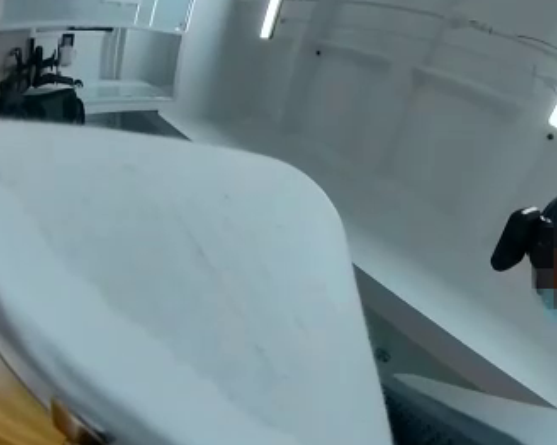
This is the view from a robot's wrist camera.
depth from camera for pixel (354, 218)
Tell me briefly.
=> Roughly 2.00 m from the viewpoint.
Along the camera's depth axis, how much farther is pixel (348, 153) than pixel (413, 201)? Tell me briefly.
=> Approximately 0.61 m.
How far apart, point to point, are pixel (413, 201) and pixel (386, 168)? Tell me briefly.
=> roughly 0.50 m
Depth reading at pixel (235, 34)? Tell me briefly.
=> Close to 3.60 m.
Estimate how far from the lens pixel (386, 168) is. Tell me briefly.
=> 2.64 m or so.
